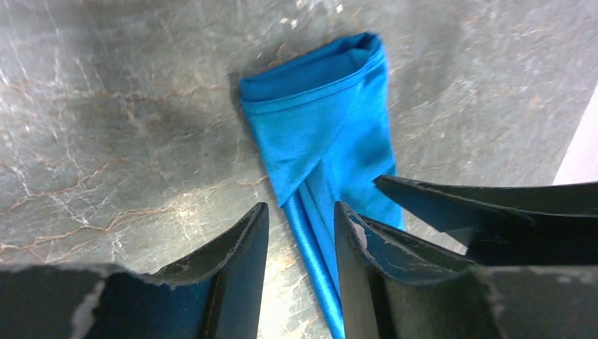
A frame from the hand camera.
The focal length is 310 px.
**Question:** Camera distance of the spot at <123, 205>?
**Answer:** 13.7 cm

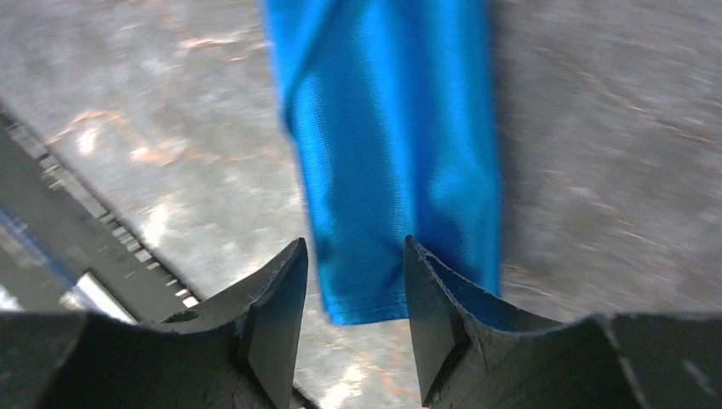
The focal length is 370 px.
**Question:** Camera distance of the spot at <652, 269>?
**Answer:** 13.1 cm

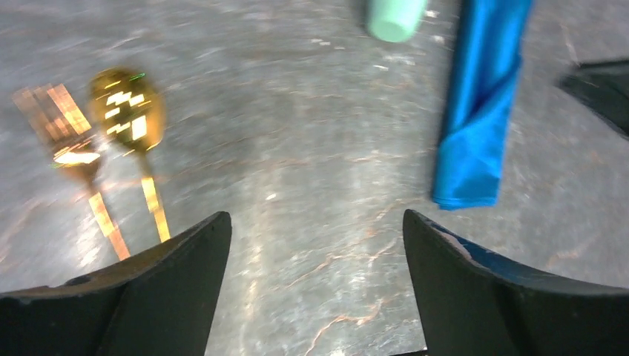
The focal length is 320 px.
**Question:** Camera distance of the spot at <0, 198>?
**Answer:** 18.9 cm

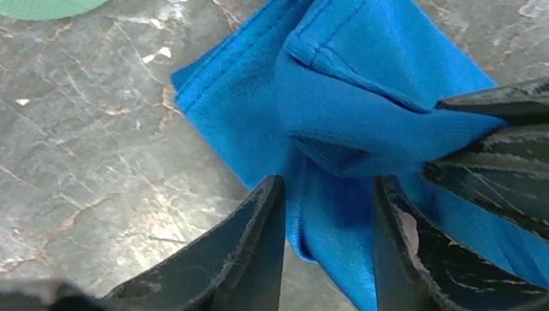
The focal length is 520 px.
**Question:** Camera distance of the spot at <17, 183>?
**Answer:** 17.5 cm

